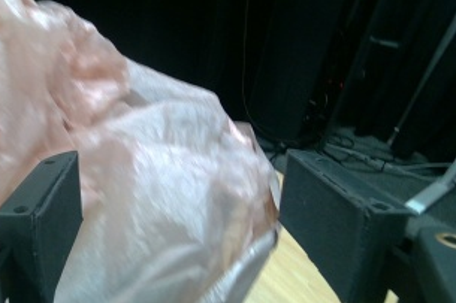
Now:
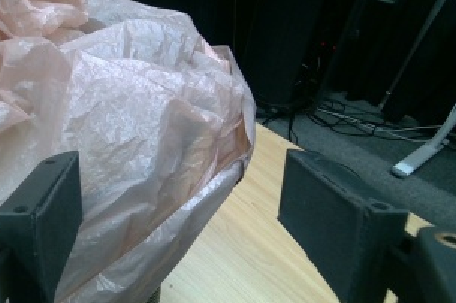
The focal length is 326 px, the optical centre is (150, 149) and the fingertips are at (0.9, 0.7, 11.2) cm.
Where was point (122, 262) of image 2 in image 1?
out of view
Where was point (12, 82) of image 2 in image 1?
[84, 167]
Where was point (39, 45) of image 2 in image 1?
[105, 138]
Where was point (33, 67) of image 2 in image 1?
[100, 155]
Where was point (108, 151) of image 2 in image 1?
[167, 224]
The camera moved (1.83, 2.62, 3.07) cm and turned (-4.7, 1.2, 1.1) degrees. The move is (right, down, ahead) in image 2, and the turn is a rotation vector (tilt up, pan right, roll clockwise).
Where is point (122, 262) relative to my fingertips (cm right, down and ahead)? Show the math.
Match in image 1: out of view, so can't triangulate
Depth ≈ 11.9 cm
Right of the camera = (x − centre x) × depth ÷ focal length = (122 − 150) × 11.9 ÷ 326 = -1.0 cm
Down from the camera = (y − centre y) × depth ÷ focal length = (262 − 149) × 11.9 ÷ 326 = 4.1 cm
From the fingertips = (right, down, depth) − fingertips = (-1.0, 4.1, 11.9) − (0.9, 0.7, 11.2) = (-1.9, 3.4, 0.7) cm
If I closed now, would that point be between the fingertips? no
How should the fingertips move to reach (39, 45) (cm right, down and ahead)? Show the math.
Match in image 1: (105, 138)
Lens distortion: small
Without the rotation = (105, 138) rotated by (4.7, -1.2, -1.1) degrees = (97, 112)
Shift in y = 112 − 45 = 67 px
Pixels from centre = 112 − 149 = -37 px
Depth = (focal length × move down − pixels from centre × move ahead) ÷ shift = (326 × 2.62 − (-37) × 3.07) ÷ 67 = (854.12 − (-113.59)) ÷ 67 = 967.71 ÷ 67 = 14.4 cm
Right of the camera = (x − centre x) × depth ÷ focal length = (39 − 150) × 14.4 ÷ 326 = -4.9 cm
Down from the camera = (y − centre y) × depth ÷ focal length = (45 − 149) × 14.4 ÷ 326 = -4.6 cm
From the fingertips = (right, down, depth) − fingertips = (-4.9, -4.6, 14.4) − (0.9, 0.7, 11.2) = (-5.8, -5.3, 3.2) cm
If I closed now, would that point be between the fingertips? no
